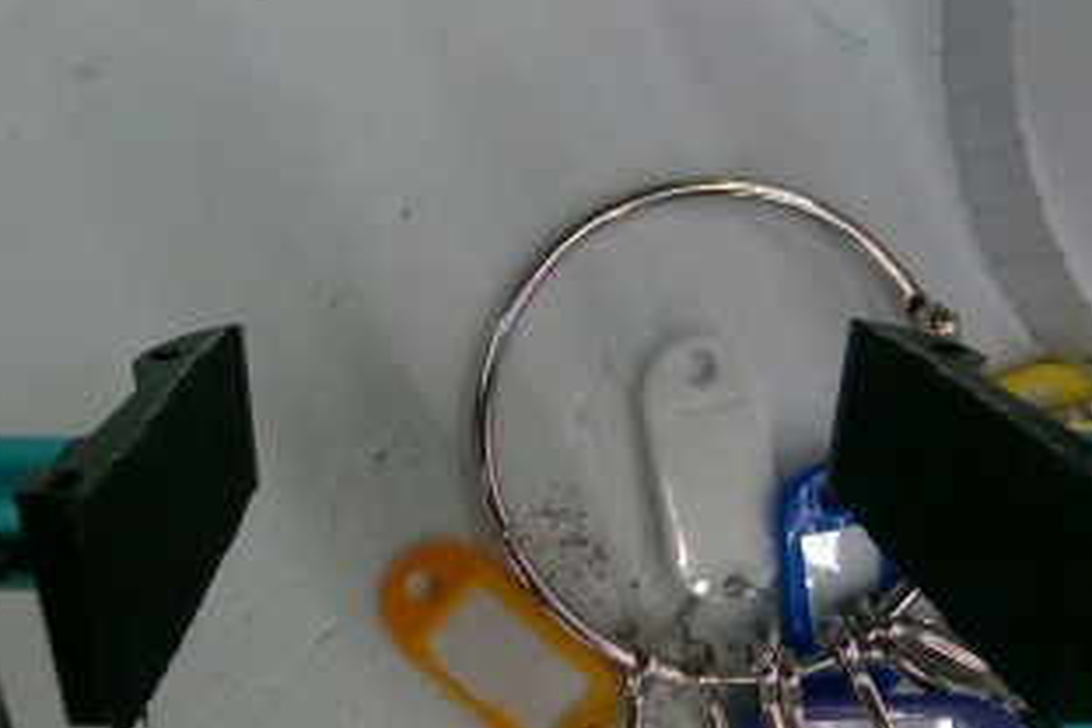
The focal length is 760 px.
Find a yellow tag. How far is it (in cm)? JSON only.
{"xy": [474, 631], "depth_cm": 13.3}
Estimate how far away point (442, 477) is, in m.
0.13
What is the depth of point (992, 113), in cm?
12.9
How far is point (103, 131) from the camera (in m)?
0.12
